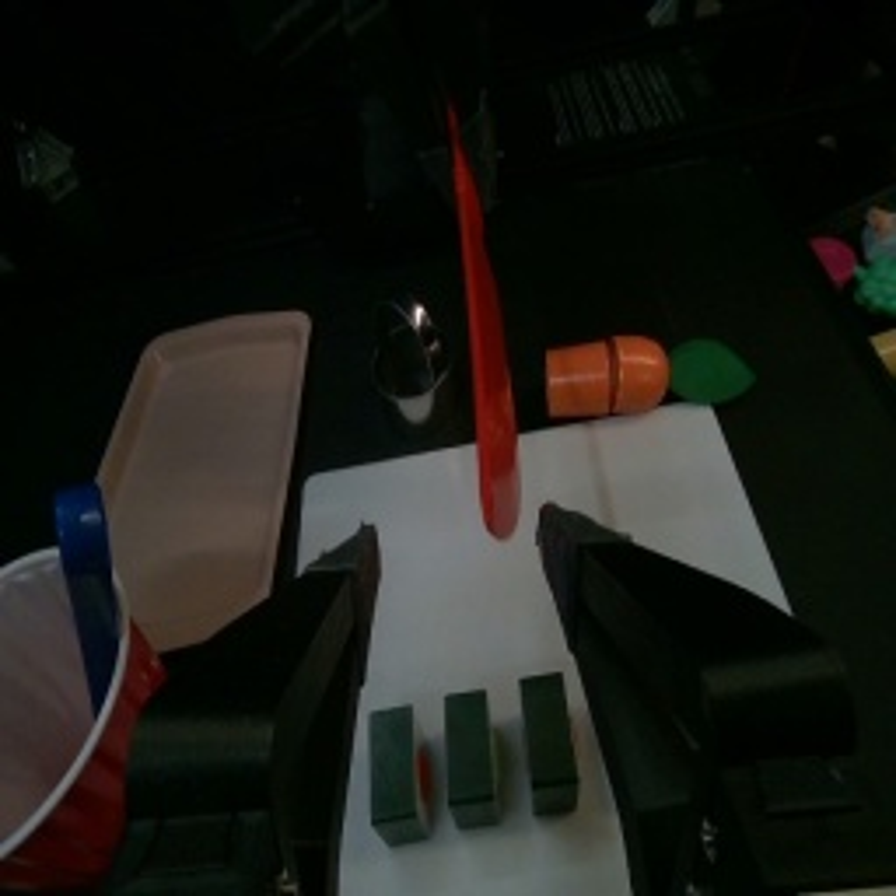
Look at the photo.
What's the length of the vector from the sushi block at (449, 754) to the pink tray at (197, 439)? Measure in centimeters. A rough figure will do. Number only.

27

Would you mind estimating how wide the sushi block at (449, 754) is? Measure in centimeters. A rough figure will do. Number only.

2

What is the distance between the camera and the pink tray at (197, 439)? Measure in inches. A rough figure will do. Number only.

15

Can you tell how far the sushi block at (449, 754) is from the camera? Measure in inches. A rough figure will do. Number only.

9

